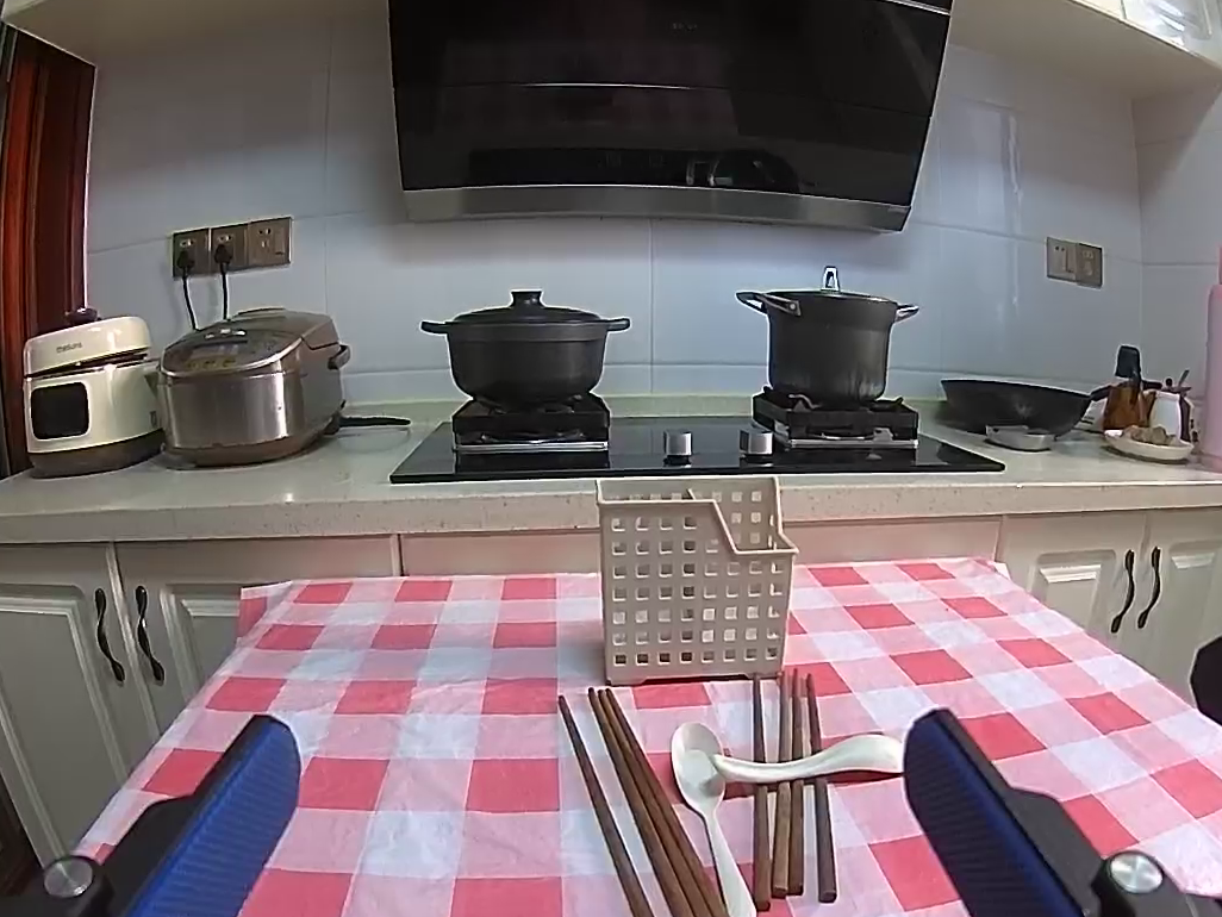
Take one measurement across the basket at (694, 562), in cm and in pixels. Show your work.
Actual span ≈ 14.1 cm
Edges: (602, 583), (791, 575)
Span in the image = sqrt((791 - 602)^2 + (583 - 575)^2) = 189 px
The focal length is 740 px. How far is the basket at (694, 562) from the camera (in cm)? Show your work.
Distance from the camera = focal length * actual span / span in the image = 740 * 14.1 / 189 = 55.2 cm
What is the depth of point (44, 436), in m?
0.900
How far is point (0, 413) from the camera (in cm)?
107.2
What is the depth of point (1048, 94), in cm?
122.4
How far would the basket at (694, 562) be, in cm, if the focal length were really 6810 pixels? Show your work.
Distance from the camera = focal length * actual span / span in the image = 6810 * 14.1 / 189 = 508.0 cm
